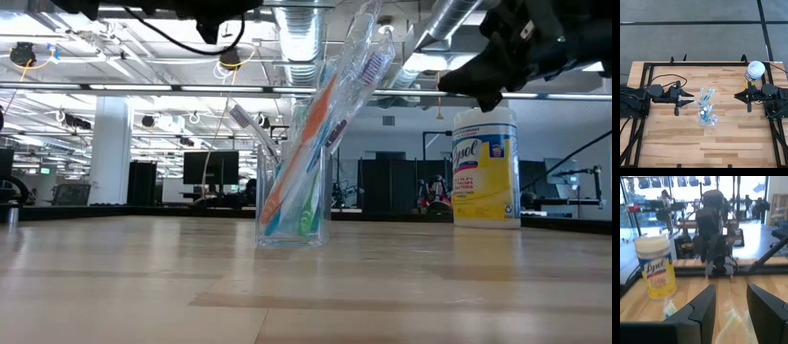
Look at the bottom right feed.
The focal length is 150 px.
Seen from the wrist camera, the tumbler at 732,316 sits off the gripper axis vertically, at 258 mm down.
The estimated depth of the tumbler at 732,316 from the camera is 458 mm.
